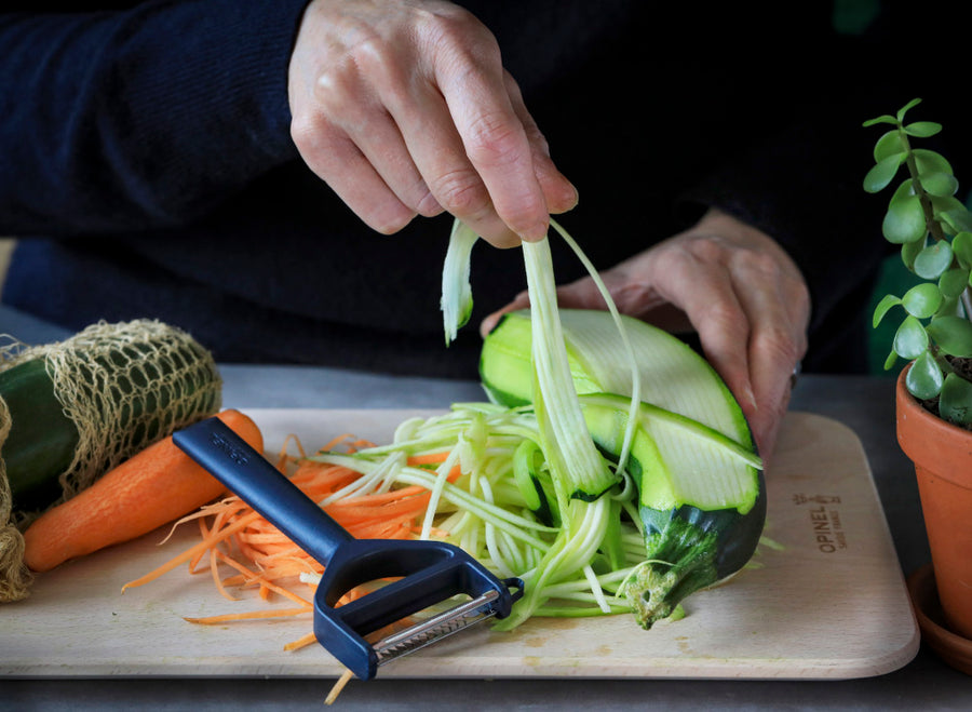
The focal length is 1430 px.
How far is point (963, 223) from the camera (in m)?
0.546
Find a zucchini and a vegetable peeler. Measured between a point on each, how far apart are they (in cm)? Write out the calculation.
Zucchini: pixel (663, 446), depth ≈ 60.6 cm
Vegetable peeler: pixel (358, 563), depth ≈ 58.0 cm
Offset in the image plane ≈ 13.5 cm
Depth offset = 60.6 − 58.0 = 2.6 cm
Total distance = √(offset in the image plane² + depth offset²) = √(13.5² + 2.6²) = 13.7 cm
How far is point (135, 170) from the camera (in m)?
0.819
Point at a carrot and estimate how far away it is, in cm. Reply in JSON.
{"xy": [130, 500], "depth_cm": 65.2}
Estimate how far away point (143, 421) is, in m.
0.706
